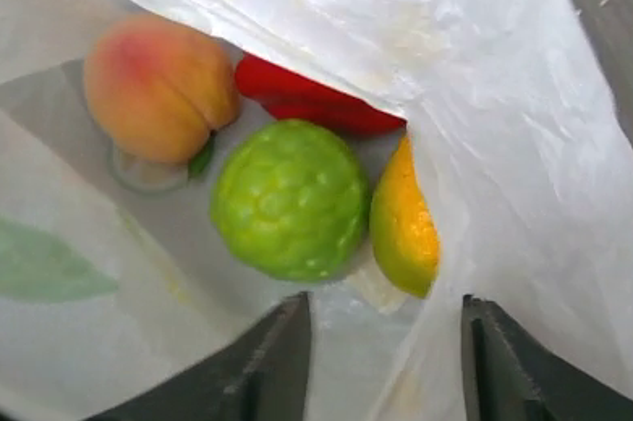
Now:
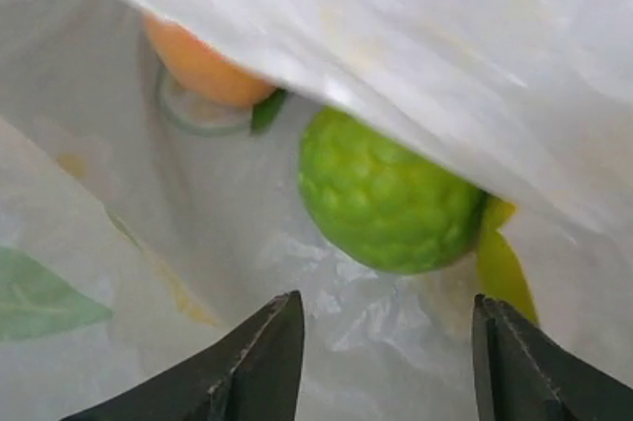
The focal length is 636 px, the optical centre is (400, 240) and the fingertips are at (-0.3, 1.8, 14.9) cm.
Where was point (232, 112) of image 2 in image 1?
[172, 171]
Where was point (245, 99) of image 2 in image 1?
[181, 154]
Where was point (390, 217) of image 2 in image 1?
[302, 228]
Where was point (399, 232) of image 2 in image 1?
[310, 234]
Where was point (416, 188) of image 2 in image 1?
[324, 196]
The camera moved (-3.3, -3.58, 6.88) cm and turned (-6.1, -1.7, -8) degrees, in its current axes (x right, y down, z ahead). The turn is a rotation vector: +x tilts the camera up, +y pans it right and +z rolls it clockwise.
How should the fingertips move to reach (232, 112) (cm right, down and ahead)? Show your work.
Same point in image 1: (172, 171)
Lens distortion: small
Corrected for the turn = (172, 171) rotated by (6.1, 1.7, 8) degrees = (205, 72)
Parallax in y = 72 - 112 = -40 px
Pixels from centre = 72 - 240 = -168 px
Depth = (focal length · move down - pixels from centre · move ahead) / parallax = (636 · (-3.58) - (-168) · 6.88) / (-40) = (-2276.88 - (-1155.84)) / (-40) = -1121.04 / (-40) = 28.0 cm
Right of the camera = (x - centre x) · depth / focal length = (232 - 400) · 28.0 / 636 = -7.4 cm
Down from the camera = (y - centre y) · depth / focal length = (112 - 240) · 28.0 / 636 = -5.6 cm
Offset = (right, down, depth) - fingertips = (-7.4, -5.6, 28.0) - (-0.3, 1.8, 14.9) = (-7.1, -7.4, 13.1) cm
Would closing now pinch that exact spot? no
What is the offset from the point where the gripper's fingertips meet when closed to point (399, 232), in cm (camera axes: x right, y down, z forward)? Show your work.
Same point in image 1: (310, 234)
Lens distortion: small
Corrected for the turn = (310, 234) rotated by (6.1, 1.7, 8) degrees = (335, 155)
Parallax in y = 155 - 232 = -77 px
Pixels from centre = 155 - 240 = -85 px
Depth = (focal length · move down - pixels from centre · move ahead) / parallax = (636 · (-3.58) - (-85) · 6.88) / (-77) = (-2276.88 - (-584.8)) / (-77) = -1692.08 / (-77) = 22.0 cm
Right of the camera = (x - centre x) · depth / focal length = (399 - 400) · 22.0 / 636 = 0.0 cm
Down from the camera = (y - centre y) · depth / focal length = (232 - 240) · 22.0 / 636 = -0.3 cm
Offset = (right, down, depth) - fingertips = (0.0, -0.3, 22.0) - (-0.3, 1.8, 14.9) = (0.3, -2.1, 7.1) cm
Would closing now pinch that exact spot? no
